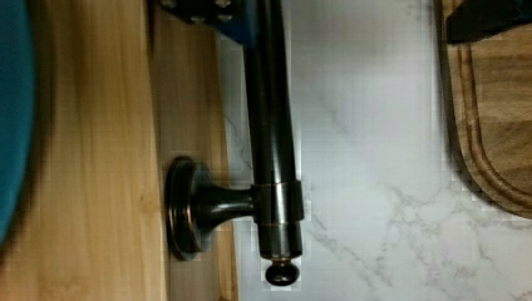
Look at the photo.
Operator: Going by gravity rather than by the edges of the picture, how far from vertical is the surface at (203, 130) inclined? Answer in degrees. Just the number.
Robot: 3
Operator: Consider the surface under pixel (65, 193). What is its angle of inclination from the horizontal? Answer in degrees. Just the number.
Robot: 1
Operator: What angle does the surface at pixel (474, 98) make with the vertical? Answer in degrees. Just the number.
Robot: 87
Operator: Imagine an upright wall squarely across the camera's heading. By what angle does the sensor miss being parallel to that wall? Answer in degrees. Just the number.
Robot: 82
